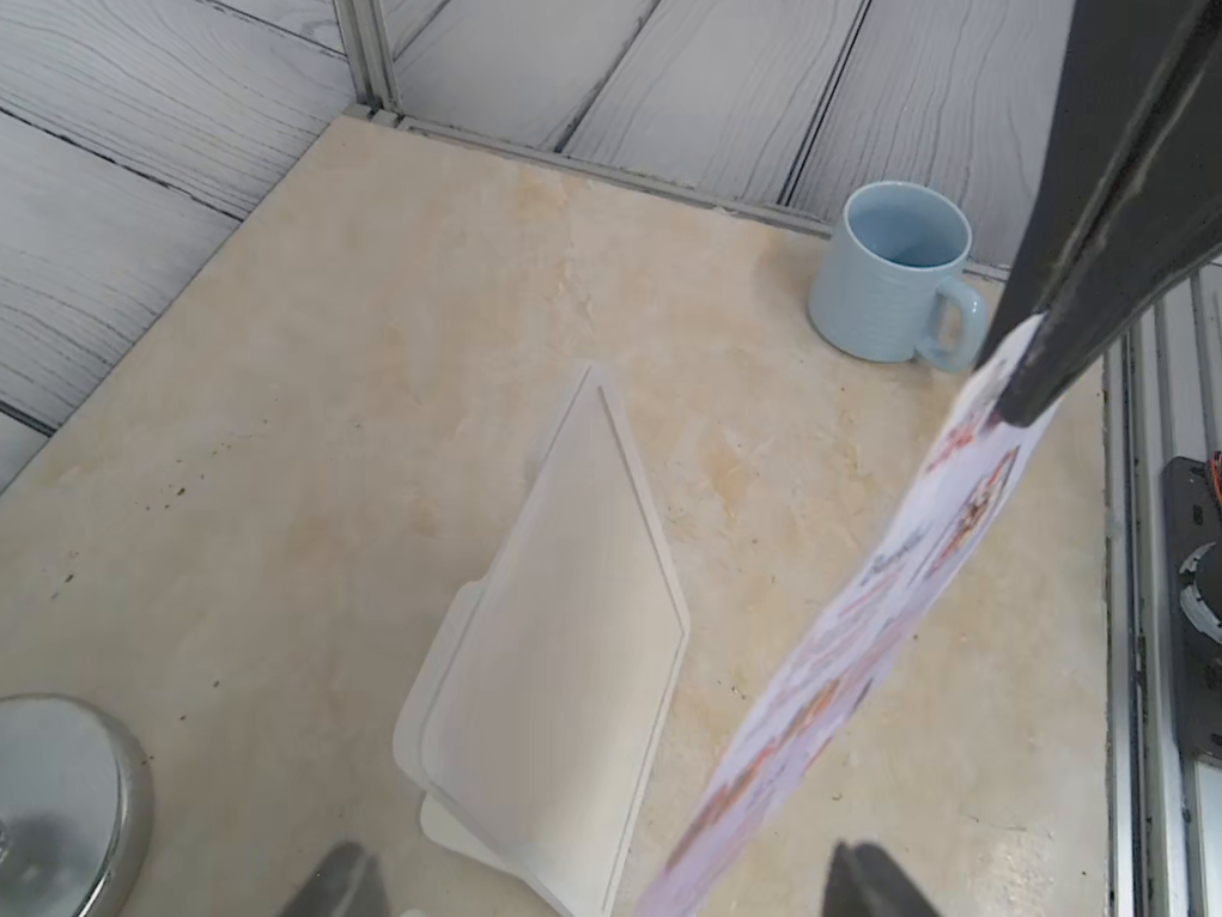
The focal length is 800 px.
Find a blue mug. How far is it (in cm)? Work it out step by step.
Location: (887, 286)
Endpoints: (886, 361), (929, 189)
Span in the image = √((929 − 886)² + (361 − 189)²) = 177 px
Real span ≈ 12.2 cm
Depth = focal length × real span ÷ span in the image = 800 × 12.2 ÷ 177 = 55.1 cm
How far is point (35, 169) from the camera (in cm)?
51.6
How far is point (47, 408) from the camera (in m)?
0.564
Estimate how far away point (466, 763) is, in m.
0.256
